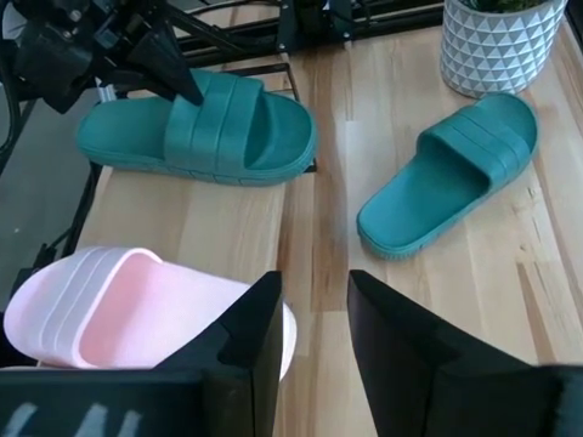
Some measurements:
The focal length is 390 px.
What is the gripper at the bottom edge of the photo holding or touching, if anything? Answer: The gripper at the bottom doesn't appear to be holding anything; its jaws are open.
Estimate the distance from the camera to the point at column 218, row 180. Roughly is fine. Write numbers in words. Answer: Forty centimetres.
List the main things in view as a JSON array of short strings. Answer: ["teal slide sandal", "teal slide sandal", "pink slide sandal", "patterned plant pot", "wooden tabletop", "black robot arm", "black gripper jaws"]
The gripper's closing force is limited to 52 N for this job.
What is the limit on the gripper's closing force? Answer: 52 N
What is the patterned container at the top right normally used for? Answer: Holding a plant
Work out how far the point at column 80, row 230 is from the teal slide at column 194, row 128. Roughly is fine. Write numbers in words. Answer: Thirty-six centimetres.
Tell me the distance from the viewpoint to the point at column 343, row 44. Roughly is fine. Write numbers in words. Answer: Sixty-eight centimetres.
what is distance of the teal slide at column 194, row 128 to the camera
Roughly is fine. Write numbers in words. Answer: Thirty-five centimetres.
